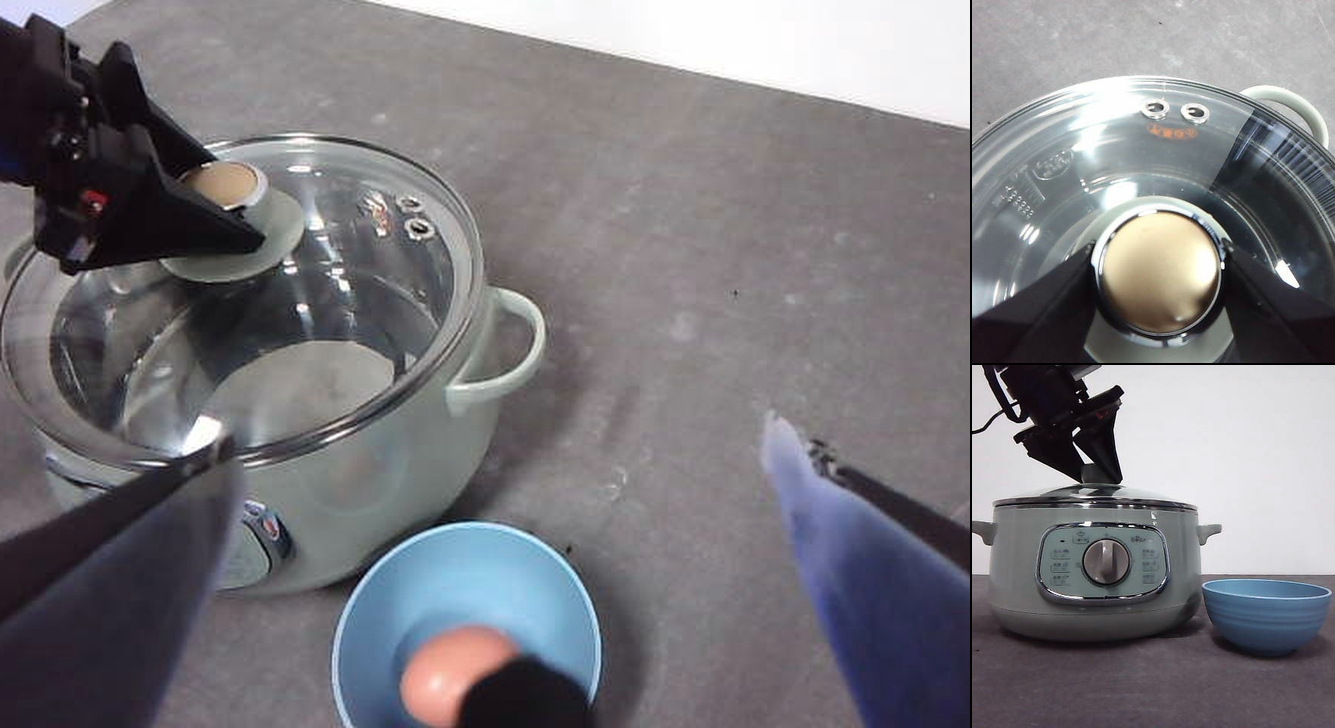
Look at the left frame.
What planar move lines the claw up with the plate located at x=375, y=622, no forward motion?
A. 6.5 centimetres left, 21.1 centimetres up
B. 6.5 centimetres right, 21.1 centimetres up
C. 6.5 centimetres left, 21.1 centimetres down
D. 6.5 centimetres right, 21.1 centimetres down
C

What planar move lines the claw up with the steamer located at x=375, y=481, no forward motion?
A. 6.4 centimetres right, 14.3 centimetres up
B. 6.4 centimetres left, 14.3 centimetres up
C. 6.4 centimetres right, 14.3 centimetres down
D. 6.4 centimetres left, 14.3 centimetres down
D

What planar move lines the claw up with the brown egg located at x=458, y=666, no forward motion?
A. 2.4 centimetres left, 21.7 centimetres up
B. 2.4 centimetres right, 21.7 centimetres down
C. 2.4 centimetres left, 21.7 centimetres down
D. 2.4 centimetres right, 21.7 centimetres up
C

